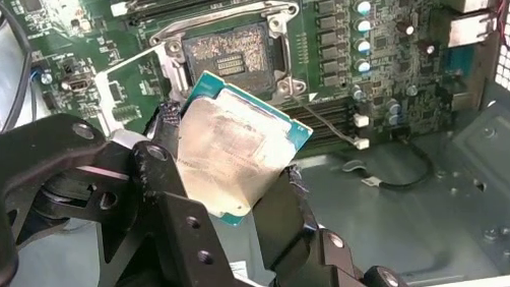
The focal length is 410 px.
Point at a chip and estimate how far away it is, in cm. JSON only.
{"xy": [237, 55], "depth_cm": 28.3}
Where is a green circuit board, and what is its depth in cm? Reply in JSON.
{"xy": [92, 0], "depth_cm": 26.6}
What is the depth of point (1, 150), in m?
0.083
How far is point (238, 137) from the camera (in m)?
0.140
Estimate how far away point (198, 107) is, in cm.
13.4
